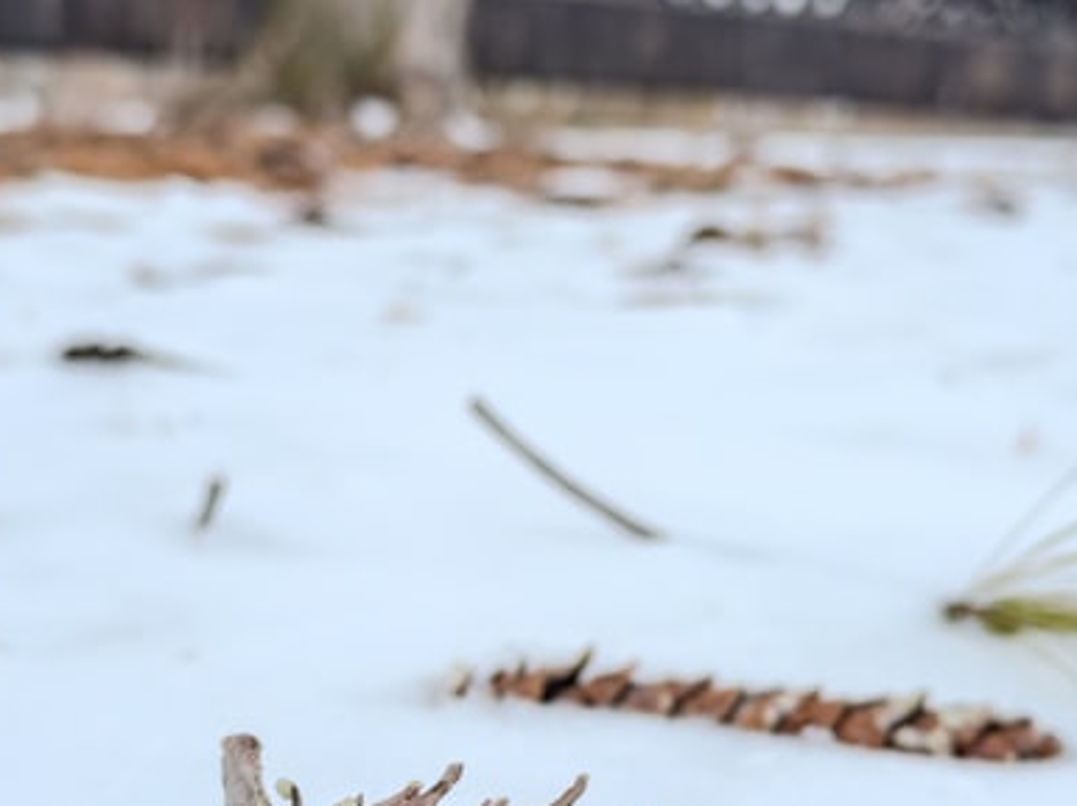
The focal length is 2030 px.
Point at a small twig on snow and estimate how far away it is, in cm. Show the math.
Position in the image: (558, 474)
Opposite edges: (471, 407), (658, 538)
Apparent size = √((658 - 471)² + (538 - 407)²) = 228 px
True size ≈ 5.5 cm
Distance = focal length · true size / apparent size = 2030 · 5.5 / 228 = 49.0 cm
